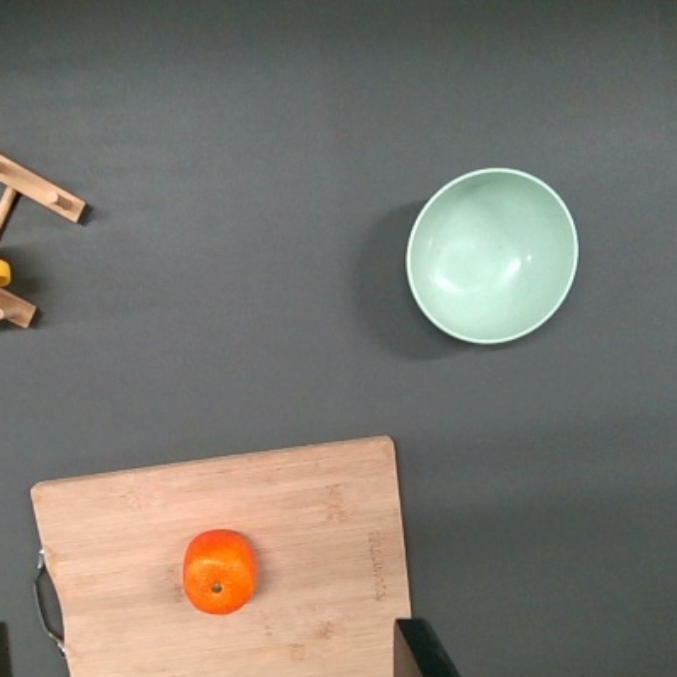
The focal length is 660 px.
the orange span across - 6 cm.
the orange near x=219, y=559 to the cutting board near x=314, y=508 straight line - 10 cm.
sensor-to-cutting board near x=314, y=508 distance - 60 cm.
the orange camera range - 55 cm.
